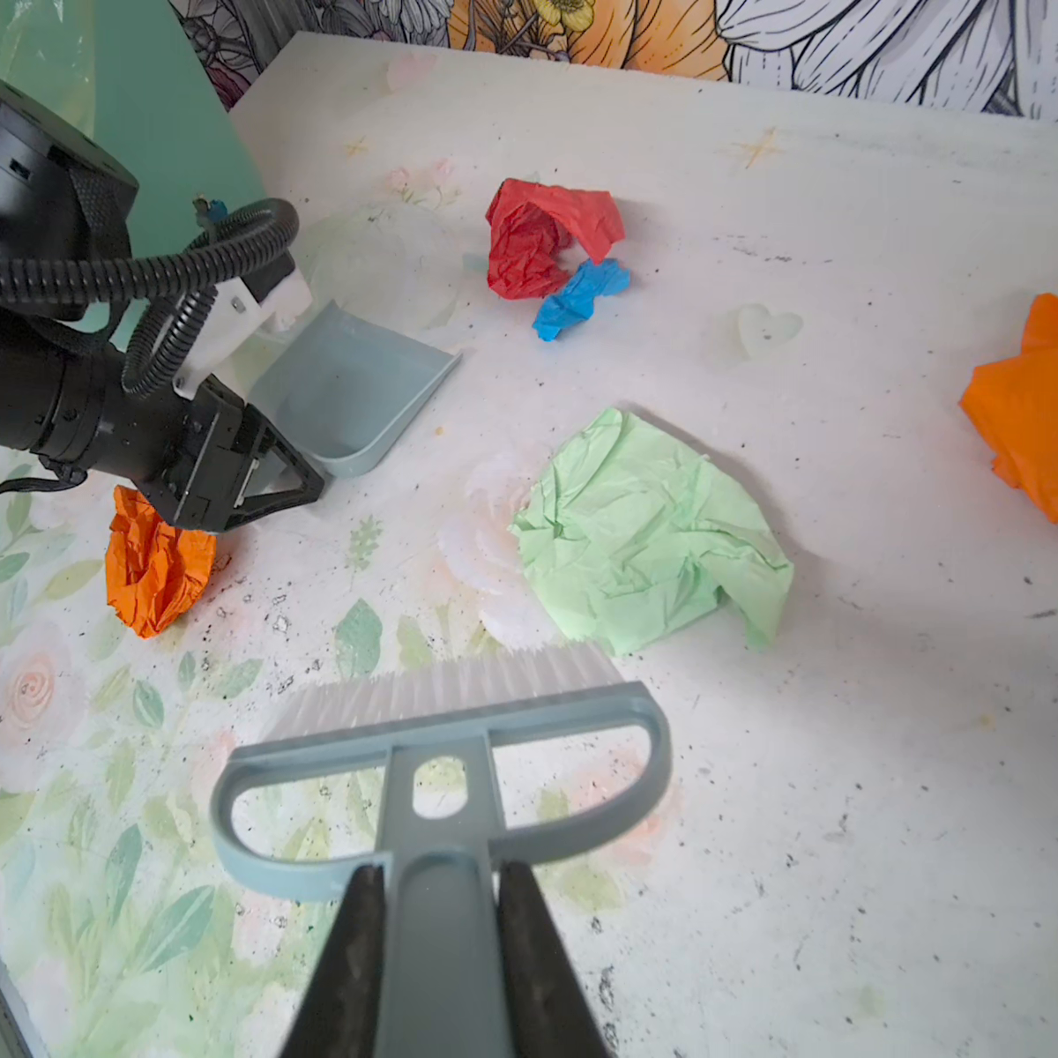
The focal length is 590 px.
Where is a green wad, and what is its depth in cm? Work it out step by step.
Pixel: (647, 532)
Edges: (538, 483), (773, 636)
Span in pixels = sqrt((773 - 538)^2 + (636 - 483)^2) = 280 px
Real span ≈ 13.3 cm
Distance = focal length * real span / span in pixels = 590 * 13.3 / 280 = 28.0 cm
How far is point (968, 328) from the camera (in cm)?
29.8
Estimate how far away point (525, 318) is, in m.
0.393
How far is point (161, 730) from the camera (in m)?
0.367
